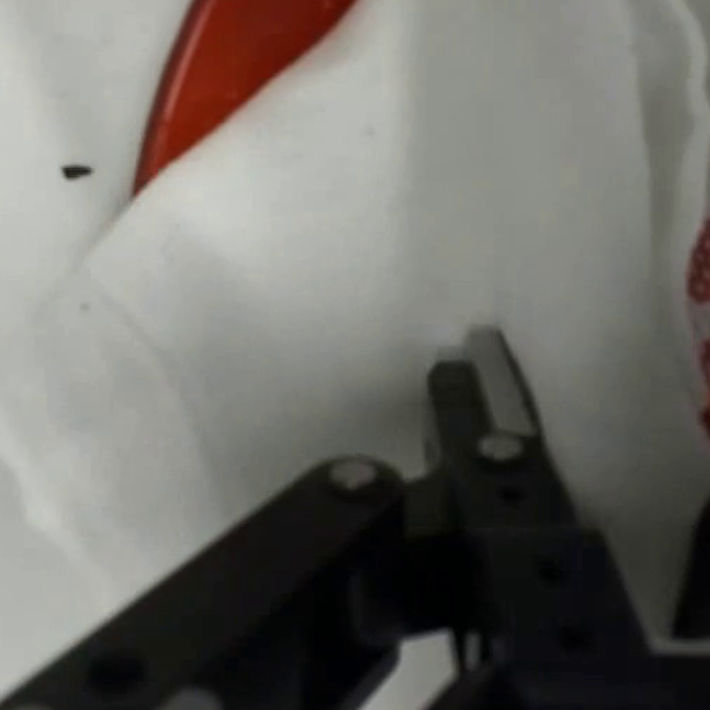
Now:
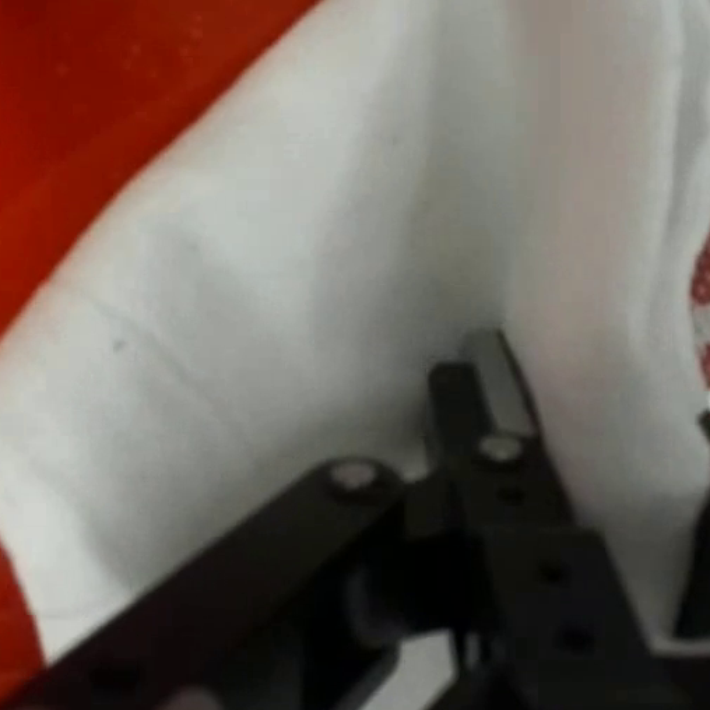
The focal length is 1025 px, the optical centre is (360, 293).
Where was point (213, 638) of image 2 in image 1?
on the gripper
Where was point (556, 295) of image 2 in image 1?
moved
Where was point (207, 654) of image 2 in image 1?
on the gripper
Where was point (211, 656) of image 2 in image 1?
on the gripper
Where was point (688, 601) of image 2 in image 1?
on the gripper
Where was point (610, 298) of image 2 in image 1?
moved
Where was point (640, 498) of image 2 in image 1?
moved
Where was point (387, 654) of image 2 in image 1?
on the gripper
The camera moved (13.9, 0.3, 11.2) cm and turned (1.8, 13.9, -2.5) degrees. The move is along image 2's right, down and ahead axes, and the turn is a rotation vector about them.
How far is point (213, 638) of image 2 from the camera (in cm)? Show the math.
Same point in image 1: it moves with the camera, so can't triangulate
Depth by eye ≈ 9.3 cm
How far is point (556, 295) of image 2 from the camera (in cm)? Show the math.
Same point in image 1: it moved, so can't triangulate
Depth by eye ≈ 14.0 cm
